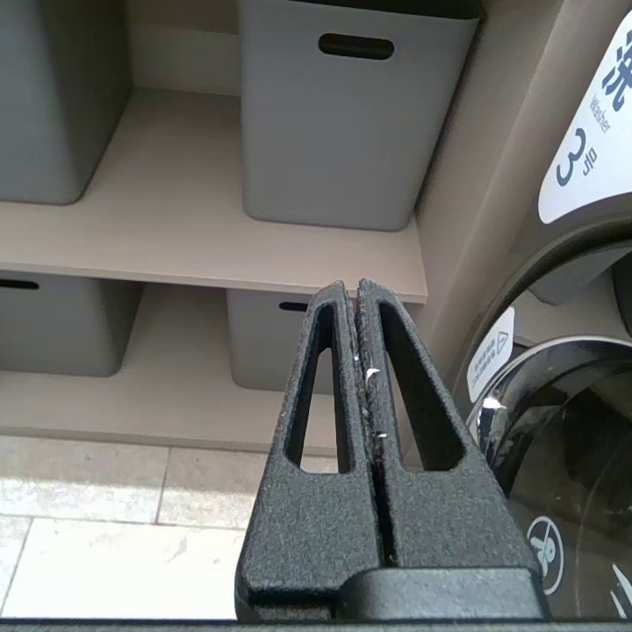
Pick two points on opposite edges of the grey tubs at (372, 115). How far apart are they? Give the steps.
True span ≈ 23.6 cm
Edge pixels: (240, 115), (446, 115)
Span in pixels = 446 − 240 = 206 px
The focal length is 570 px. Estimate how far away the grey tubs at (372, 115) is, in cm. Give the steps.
Depth = focal length × true span / span in pixels = 570 × 23.6 / 206 = 65.3 cm
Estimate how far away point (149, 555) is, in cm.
90.3
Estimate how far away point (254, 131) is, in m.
0.670
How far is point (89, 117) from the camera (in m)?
0.753
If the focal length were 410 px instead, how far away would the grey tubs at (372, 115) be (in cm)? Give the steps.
Depth = focal length × true span / span in pixels = 410 × 23.6 / 206 = 47.0 cm
